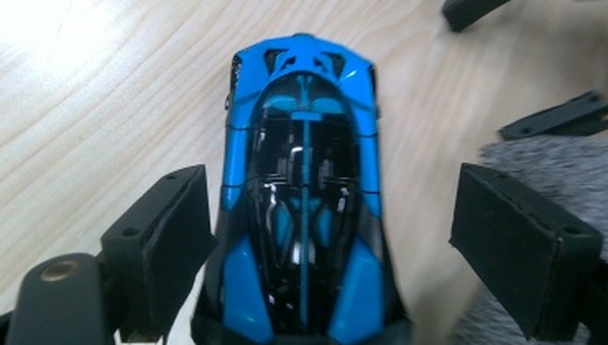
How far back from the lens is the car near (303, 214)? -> 131 millimetres
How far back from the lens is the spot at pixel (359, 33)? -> 210 millimetres
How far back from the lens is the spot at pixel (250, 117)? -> 149 millimetres
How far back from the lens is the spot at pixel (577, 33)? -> 228 millimetres
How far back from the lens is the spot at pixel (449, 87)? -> 199 millimetres
